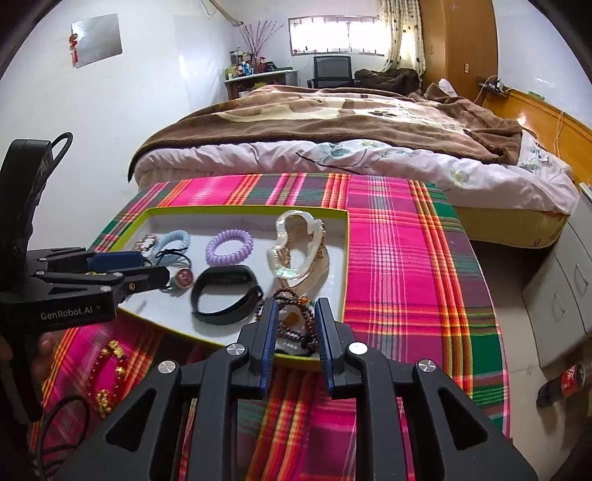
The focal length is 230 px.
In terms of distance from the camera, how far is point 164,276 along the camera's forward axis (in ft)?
0.515

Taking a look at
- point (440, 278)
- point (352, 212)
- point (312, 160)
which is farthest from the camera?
point (312, 160)

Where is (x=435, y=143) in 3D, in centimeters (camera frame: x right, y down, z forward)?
(48.6, -36.0, 61.2)

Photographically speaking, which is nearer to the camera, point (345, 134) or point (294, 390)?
point (294, 390)

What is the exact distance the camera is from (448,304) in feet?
0.559

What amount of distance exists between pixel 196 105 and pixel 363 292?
2252 mm

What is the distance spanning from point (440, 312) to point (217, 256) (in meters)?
0.223

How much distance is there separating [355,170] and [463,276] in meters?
0.424

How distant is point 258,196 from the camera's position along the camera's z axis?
1.063 feet

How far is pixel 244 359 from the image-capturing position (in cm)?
7.4

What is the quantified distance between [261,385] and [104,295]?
9.5 centimetres

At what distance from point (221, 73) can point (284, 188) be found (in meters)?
2.533

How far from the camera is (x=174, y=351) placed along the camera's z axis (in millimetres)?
165

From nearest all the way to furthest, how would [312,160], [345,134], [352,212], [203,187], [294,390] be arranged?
1. [294,390]
2. [352,212]
3. [203,187]
4. [312,160]
5. [345,134]

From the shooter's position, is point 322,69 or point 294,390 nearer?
point 294,390

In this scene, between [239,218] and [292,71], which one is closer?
[239,218]

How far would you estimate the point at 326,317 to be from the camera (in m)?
0.101

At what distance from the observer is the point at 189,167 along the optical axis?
0.657m

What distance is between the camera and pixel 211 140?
0.676 meters

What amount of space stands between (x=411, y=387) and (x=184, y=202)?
0.380 meters

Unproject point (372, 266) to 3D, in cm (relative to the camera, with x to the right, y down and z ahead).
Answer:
(7.6, 1.8, 21.3)

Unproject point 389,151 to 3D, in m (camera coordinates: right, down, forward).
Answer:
(0.251, -0.256, 0.526)

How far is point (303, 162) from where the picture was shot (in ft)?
1.884
